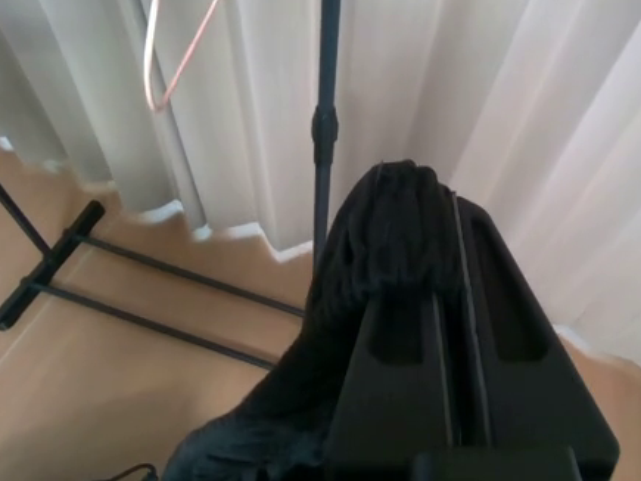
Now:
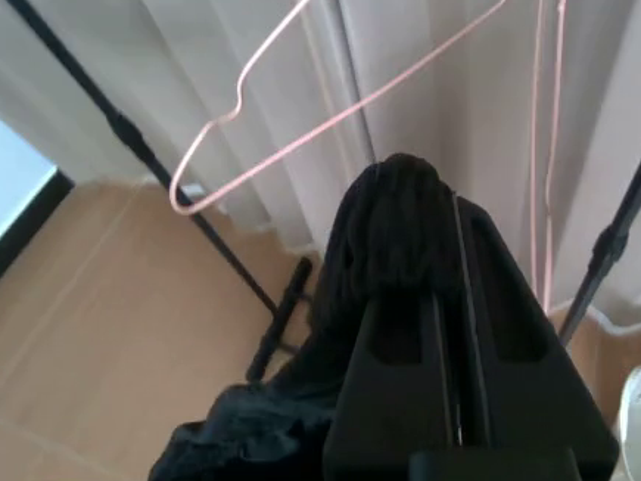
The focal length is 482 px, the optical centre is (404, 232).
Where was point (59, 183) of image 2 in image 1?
out of view
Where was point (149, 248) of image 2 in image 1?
out of view
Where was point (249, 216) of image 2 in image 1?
[34, 147]
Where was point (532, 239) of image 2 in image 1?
hidden
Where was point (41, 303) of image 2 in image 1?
out of view
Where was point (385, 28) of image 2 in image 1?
out of view
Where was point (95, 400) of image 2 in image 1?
out of view
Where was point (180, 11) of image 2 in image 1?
out of view
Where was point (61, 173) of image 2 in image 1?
out of view
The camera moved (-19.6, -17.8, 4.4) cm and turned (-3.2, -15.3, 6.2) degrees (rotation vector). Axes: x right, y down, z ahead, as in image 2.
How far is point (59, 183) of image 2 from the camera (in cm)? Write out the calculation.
Match in image 1: out of view, so can't triangulate
Depth ≈ 176.0 cm
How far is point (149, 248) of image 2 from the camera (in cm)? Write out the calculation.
Match in image 1: out of view, so can't triangulate
Depth ≈ 166.0 cm
